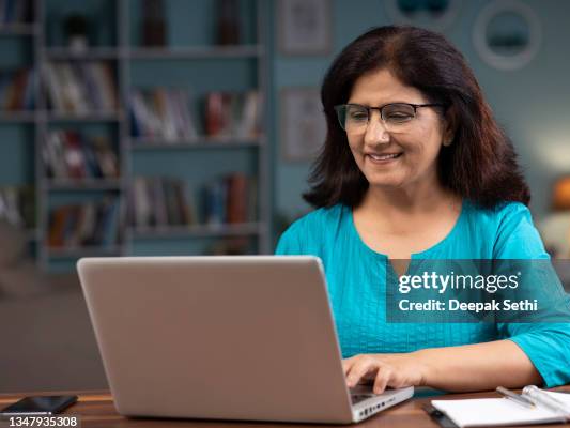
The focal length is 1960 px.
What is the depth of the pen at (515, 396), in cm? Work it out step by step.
Opposite edges: (496, 388), (535, 405)
Physical size parallel to the image plane: about 6.5 cm
Size in pixels = sqrt((535 - 496)^2 + (405 - 388)^2) = 43 px
Depth = focal length * physical size / size in pixels = 1960 * 6.5 / 43 = 296.3 cm
